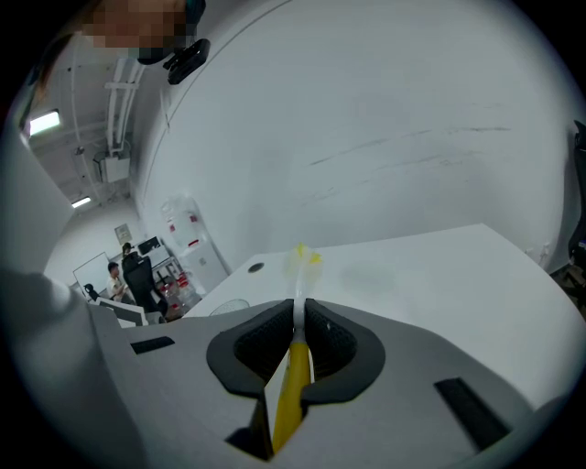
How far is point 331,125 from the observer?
475 millimetres

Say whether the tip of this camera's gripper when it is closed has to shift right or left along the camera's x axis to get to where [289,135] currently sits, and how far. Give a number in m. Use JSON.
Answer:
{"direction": "left", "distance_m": 0.033}

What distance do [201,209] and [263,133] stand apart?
855mm

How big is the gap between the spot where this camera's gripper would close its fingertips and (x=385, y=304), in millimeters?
197

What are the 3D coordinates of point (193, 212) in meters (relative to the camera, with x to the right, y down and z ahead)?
(-0.947, -0.175, 1.075)

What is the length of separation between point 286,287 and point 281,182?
0.503m

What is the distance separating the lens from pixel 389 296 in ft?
0.692

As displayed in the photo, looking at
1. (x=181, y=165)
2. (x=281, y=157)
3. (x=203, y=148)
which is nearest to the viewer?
(x=281, y=157)

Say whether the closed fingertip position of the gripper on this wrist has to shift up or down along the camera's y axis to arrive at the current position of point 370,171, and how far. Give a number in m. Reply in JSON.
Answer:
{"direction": "up", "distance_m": 0.289}

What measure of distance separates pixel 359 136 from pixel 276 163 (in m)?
0.389

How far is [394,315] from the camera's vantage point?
174 millimetres

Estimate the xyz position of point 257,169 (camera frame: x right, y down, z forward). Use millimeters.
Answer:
(-218, -332, 689)

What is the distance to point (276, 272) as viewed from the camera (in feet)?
1.409

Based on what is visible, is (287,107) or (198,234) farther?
(198,234)

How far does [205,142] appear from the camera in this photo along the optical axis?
30.09 inches

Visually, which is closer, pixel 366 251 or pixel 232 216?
pixel 366 251

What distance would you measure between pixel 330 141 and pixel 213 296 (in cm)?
72.4

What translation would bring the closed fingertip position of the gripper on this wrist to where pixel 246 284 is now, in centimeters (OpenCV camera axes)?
(-15.9, 11.7, 30.9)

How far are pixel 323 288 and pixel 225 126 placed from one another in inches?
38.11

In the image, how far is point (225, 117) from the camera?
2.071 ft

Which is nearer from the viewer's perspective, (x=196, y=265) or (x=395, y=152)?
(x=395, y=152)

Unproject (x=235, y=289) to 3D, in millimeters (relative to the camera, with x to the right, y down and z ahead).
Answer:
(-202, 185, 406)

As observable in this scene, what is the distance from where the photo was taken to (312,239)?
719 millimetres

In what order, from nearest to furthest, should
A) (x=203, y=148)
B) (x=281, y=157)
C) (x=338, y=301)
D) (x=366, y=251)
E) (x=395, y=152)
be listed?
1. (x=338, y=301)
2. (x=366, y=251)
3. (x=395, y=152)
4. (x=281, y=157)
5. (x=203, y=148)

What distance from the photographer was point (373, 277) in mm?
272

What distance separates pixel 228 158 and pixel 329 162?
23.95 inches

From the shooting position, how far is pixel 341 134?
475mm
